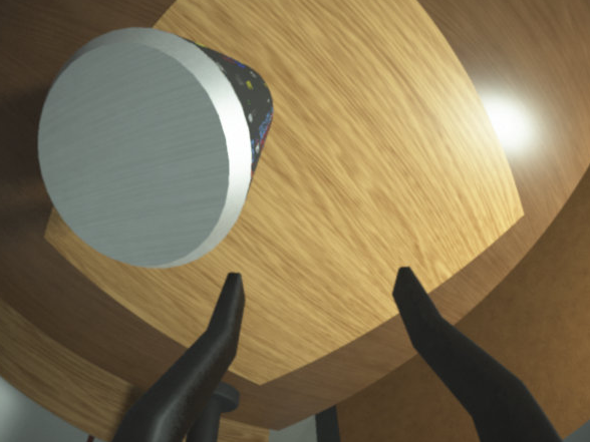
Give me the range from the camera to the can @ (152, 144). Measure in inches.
2.0

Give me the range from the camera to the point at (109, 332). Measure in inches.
10.7

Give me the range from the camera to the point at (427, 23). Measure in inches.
5.2

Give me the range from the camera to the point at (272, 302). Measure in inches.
9.5

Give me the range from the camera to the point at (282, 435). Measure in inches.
82.5

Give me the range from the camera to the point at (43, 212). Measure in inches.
7.4

